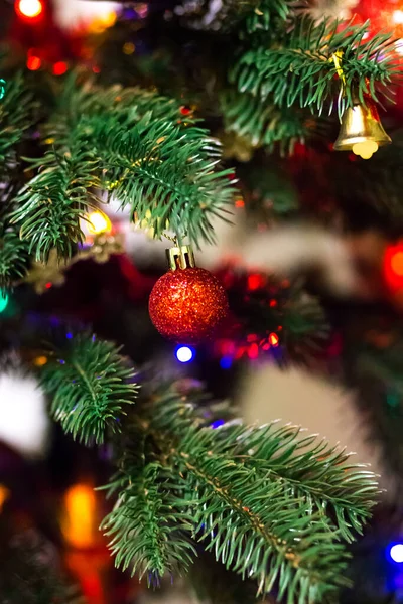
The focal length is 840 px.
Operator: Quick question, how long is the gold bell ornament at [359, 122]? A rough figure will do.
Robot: Estimated 43 millimeters.
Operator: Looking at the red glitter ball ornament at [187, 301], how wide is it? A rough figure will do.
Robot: About 30 millimeters, judging by the image.
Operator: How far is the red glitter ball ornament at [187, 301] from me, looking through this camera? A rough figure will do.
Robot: Depth: 323 millimeters.
